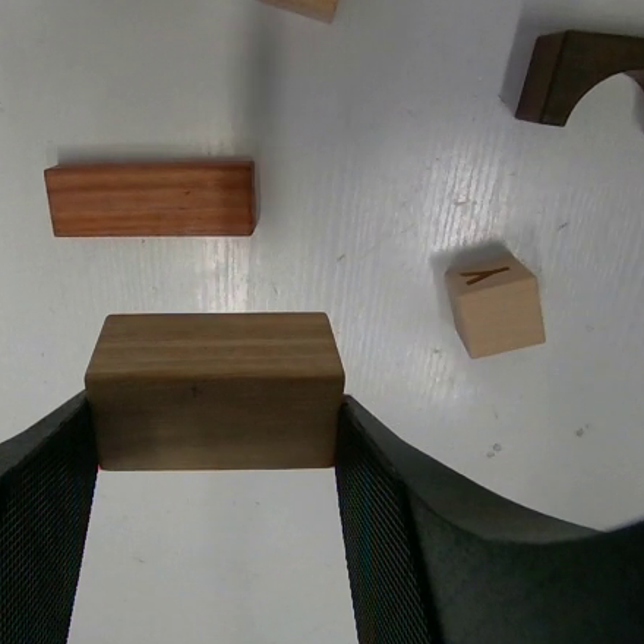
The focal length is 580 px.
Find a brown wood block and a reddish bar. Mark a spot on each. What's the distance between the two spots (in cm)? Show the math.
Brown wood block: pixel (212, 390), depth ~ 13.0 cm
Reddish bar: pixel (151, 196), depth ~ 24.2 cm
Difference across the image ~ 7.8 cm
Depth difference = 24.2 - 13.0 = 11.2 cm
Distance = sqrt(difference across the image**2 + depth difference**2) = sqrt(7.8**2 + 11.2**2) = 13.6 cm
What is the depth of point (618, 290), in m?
0.247
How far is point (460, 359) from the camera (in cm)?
26.9
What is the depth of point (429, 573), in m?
0.070
